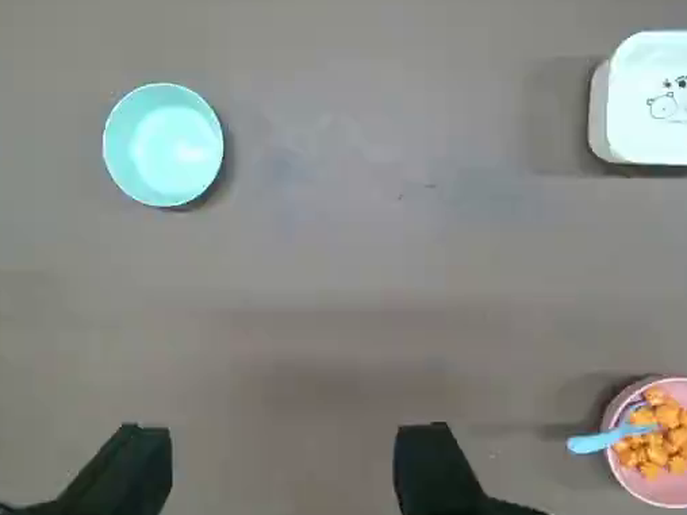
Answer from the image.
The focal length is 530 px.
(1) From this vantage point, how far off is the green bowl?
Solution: 544 mm
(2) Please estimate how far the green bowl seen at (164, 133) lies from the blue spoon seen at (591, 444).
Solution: 526 mm
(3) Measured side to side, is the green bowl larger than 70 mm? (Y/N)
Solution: Y
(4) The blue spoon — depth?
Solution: 497 mm
